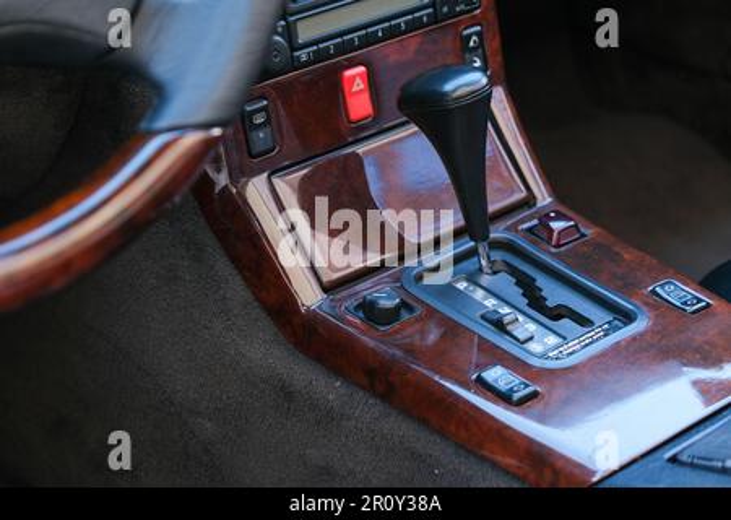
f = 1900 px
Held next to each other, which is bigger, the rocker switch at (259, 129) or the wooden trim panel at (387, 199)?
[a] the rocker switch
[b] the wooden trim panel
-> [b] the wooden trim panel
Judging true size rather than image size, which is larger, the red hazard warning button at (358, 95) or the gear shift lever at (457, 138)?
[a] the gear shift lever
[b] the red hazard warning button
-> [a] the gear shift lever
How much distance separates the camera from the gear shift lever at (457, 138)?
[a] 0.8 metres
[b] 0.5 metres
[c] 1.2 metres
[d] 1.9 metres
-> [c] 1.2 metres
